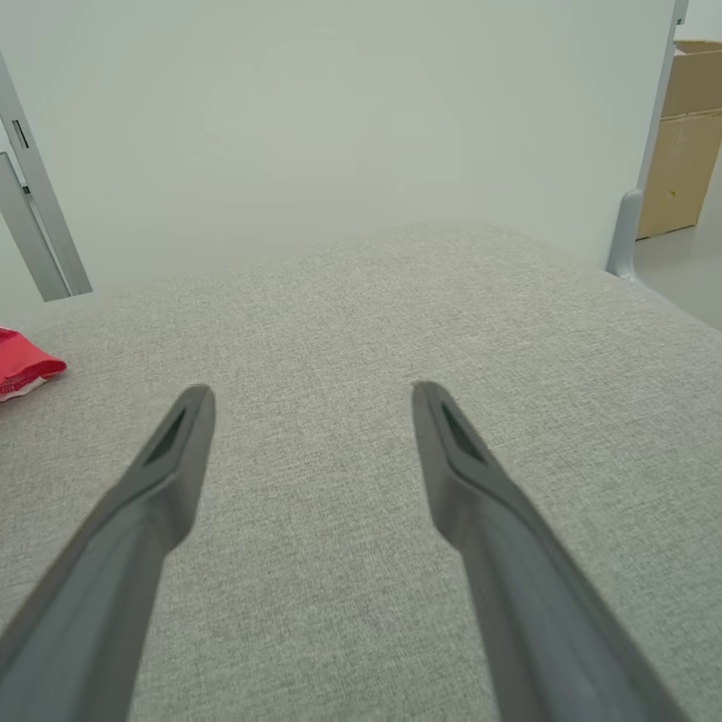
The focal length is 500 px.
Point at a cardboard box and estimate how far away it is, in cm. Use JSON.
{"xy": [711, 66], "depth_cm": 109.7}
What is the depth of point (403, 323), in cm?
34.1
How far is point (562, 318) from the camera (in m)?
0.332
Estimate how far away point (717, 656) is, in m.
0.160
